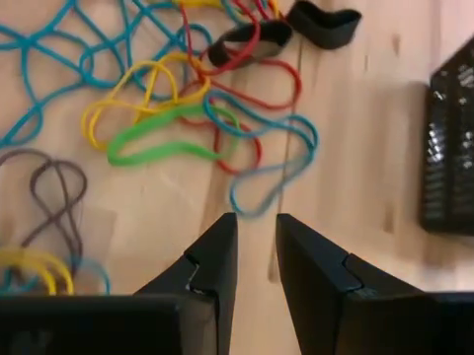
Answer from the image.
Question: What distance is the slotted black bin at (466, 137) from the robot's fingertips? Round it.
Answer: Approximately 7 in.

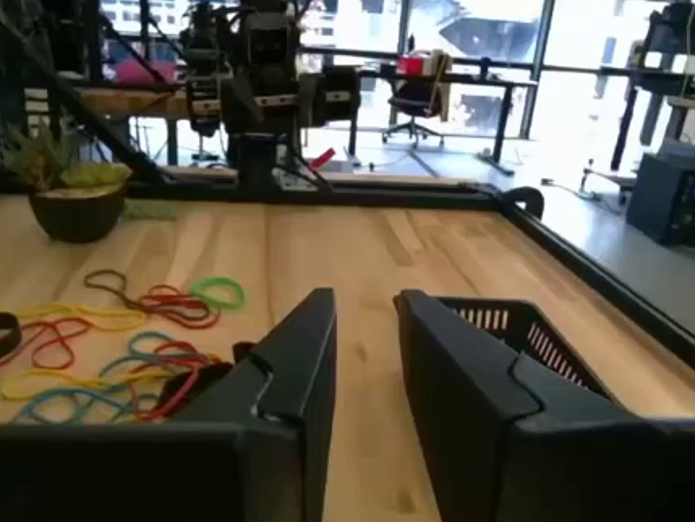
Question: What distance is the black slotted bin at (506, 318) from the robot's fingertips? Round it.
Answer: Approximately 13 in.

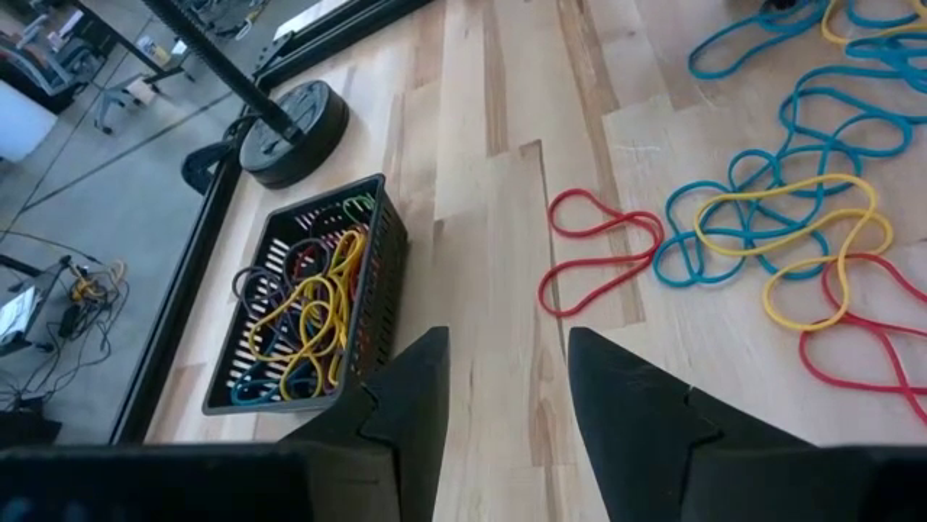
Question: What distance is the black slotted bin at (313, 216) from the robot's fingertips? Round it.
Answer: Approximately 11 in.

